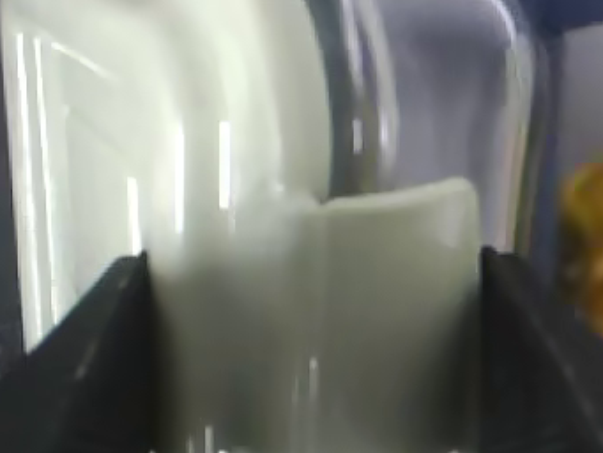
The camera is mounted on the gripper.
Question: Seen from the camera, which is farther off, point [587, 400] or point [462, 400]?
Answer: I'd go with point [462, 400].

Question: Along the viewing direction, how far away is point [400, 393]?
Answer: I'd say 10.4 cm.

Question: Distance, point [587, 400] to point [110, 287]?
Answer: Estimated: 5.6 cm.

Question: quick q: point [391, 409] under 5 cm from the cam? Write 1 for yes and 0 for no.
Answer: 0

